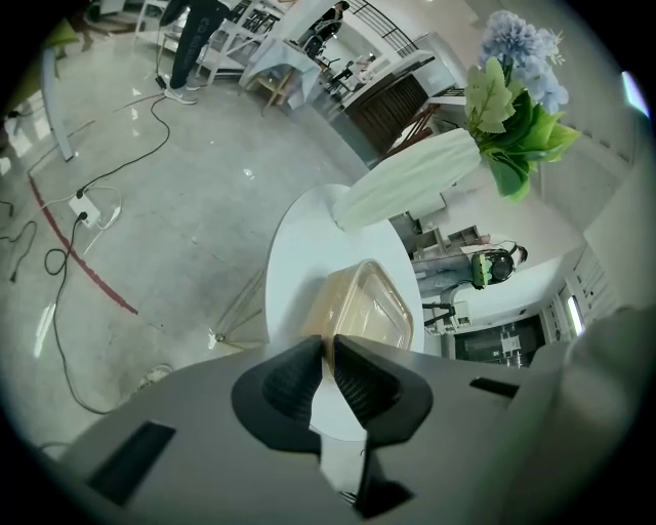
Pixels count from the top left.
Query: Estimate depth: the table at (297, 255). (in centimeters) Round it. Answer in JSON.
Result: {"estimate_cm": 18}
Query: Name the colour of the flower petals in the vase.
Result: Pale blue
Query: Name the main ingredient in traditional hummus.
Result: Chickpeas
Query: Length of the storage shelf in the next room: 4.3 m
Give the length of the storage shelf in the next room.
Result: 4.3 m
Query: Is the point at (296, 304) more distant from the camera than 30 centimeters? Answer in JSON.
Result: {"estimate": false}
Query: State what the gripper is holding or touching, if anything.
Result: The gripper appears to be touching the edge of a clear plastic container.
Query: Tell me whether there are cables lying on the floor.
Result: Yes, there are cables lying on the floor.
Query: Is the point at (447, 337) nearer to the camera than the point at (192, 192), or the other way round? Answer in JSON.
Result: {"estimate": "point at (192, 192)"}
